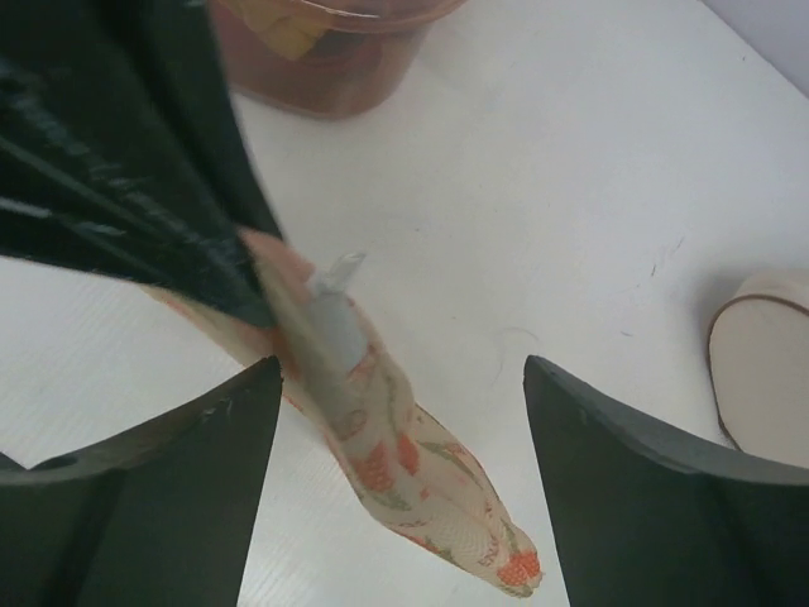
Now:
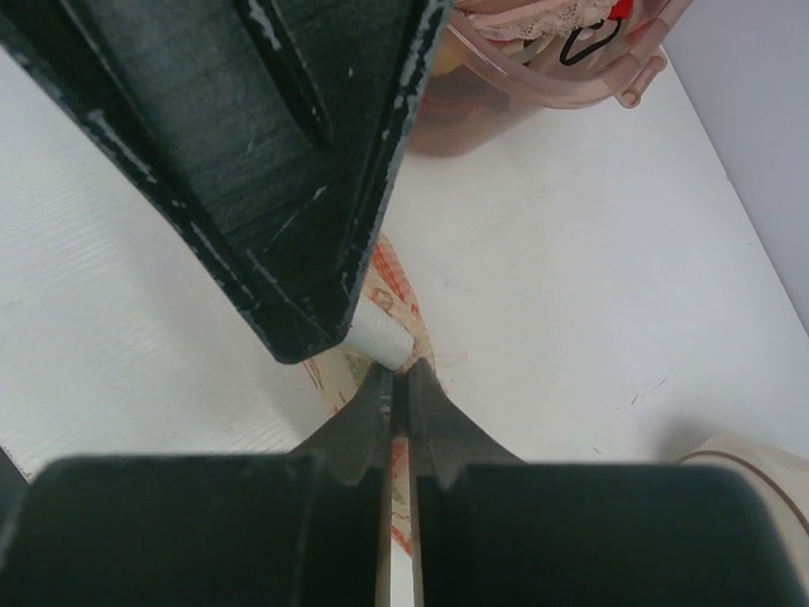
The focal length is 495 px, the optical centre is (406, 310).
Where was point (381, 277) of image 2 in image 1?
moved
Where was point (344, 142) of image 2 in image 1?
moved
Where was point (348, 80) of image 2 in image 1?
moved
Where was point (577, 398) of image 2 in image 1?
[589, 291]
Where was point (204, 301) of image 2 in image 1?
[195, 329]
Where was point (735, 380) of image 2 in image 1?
[765, 211]
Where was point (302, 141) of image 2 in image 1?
moved
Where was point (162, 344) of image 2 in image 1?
[174, 378]
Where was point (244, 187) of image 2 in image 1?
moved
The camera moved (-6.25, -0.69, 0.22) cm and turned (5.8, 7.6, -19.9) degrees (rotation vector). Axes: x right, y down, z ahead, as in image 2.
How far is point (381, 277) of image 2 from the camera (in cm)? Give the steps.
In image 1: it moved, so can't triangulate
Depth by eye ≈ 12.8 cm
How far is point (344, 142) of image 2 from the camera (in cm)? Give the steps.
In image 1: it moved, so can't triangulate
Depth by eye ≈ 6.7 cm
